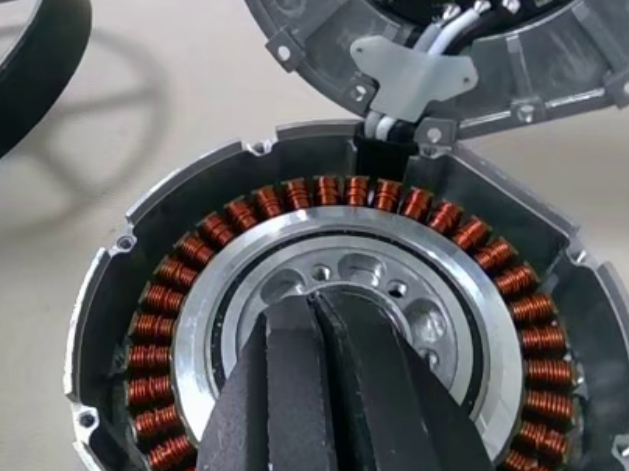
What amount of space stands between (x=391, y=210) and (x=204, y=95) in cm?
8.4

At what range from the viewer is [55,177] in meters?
0.164

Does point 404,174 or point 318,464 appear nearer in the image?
point 318,464

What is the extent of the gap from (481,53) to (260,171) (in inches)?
1.79

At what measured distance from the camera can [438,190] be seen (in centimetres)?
12.5

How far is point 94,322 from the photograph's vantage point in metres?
0.107

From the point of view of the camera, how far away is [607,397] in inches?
4.05

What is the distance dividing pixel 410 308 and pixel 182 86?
0.106 meters

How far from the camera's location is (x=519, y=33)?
4.40 inches

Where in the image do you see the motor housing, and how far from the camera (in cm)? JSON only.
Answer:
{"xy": [288, 247], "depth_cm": 11.2}

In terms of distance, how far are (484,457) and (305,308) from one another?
0.037 meters

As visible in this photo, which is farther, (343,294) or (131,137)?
(131,137)

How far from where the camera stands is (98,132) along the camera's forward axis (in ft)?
0.564

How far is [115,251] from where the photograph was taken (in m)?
0.111

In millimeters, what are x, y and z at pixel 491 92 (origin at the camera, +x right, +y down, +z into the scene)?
(32, -27, 118)

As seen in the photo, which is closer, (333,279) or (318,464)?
(318,464)

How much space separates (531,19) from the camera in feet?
0.369

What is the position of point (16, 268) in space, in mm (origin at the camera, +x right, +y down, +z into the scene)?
(-76, 8, 149)
